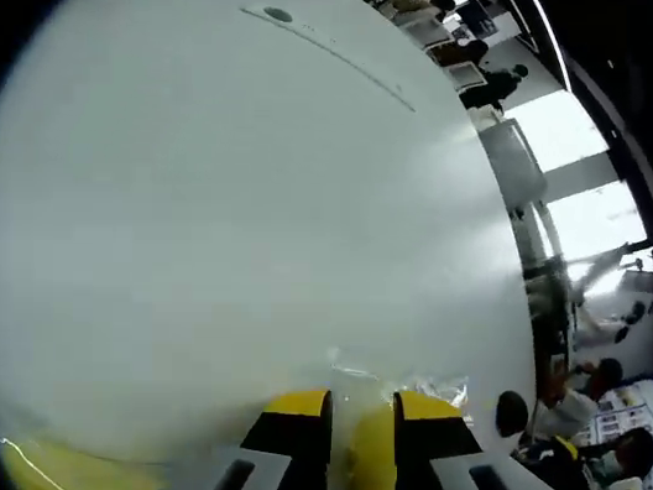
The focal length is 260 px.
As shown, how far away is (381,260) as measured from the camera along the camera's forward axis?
0.187 m

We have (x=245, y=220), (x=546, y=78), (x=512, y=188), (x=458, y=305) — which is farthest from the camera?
(x=546, y=78)

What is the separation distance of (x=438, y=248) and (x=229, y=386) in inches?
8.90

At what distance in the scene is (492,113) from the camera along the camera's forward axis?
2.995m

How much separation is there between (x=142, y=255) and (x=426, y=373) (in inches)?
8.08

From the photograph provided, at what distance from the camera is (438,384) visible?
0.604 ft

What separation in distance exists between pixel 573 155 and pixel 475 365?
16.481ft

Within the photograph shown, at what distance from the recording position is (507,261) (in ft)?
1.416

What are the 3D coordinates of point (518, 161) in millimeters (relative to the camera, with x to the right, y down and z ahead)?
(979, -471, 1049)

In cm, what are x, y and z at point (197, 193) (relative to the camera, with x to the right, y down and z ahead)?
(-6.6, -2.7, 12.0)

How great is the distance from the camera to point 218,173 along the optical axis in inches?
5.12

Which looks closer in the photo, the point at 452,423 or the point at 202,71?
the point at 452,423

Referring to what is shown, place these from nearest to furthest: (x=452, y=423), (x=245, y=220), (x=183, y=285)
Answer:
(x=452, y=423) → (x=183, y=285) → (x=245, y=220)

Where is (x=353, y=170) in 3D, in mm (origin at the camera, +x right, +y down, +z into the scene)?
(20, -59, 201)

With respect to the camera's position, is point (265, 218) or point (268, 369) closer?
point (268, 369)

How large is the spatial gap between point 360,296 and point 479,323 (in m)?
0.199

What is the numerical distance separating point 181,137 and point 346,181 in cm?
12.1

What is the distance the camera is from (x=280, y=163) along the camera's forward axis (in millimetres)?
158

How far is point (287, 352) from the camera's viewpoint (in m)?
0.122

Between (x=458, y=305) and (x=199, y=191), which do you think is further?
(x=458, y=305)

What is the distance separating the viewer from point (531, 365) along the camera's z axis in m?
0.407

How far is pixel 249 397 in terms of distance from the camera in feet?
0.335

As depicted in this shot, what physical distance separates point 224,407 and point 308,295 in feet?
0.244
